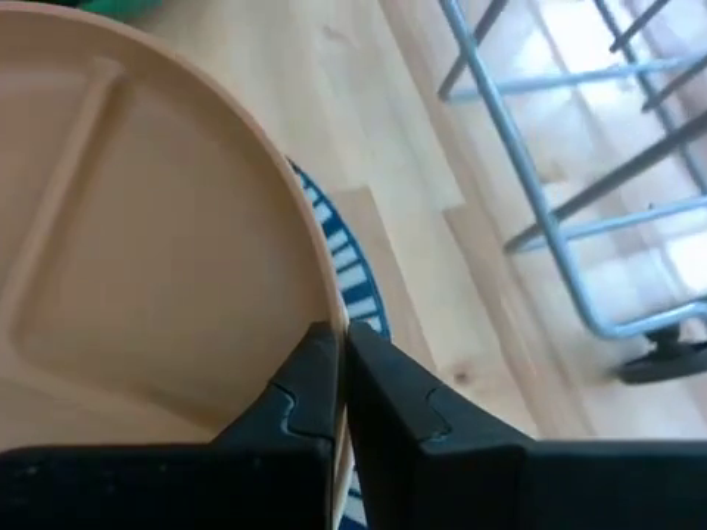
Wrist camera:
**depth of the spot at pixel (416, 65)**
0.252 m

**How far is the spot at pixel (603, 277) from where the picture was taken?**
0.235 m

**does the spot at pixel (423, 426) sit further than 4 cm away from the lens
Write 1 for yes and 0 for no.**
1

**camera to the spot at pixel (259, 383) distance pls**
0.126 m

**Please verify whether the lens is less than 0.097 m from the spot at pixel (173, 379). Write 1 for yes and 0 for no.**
0

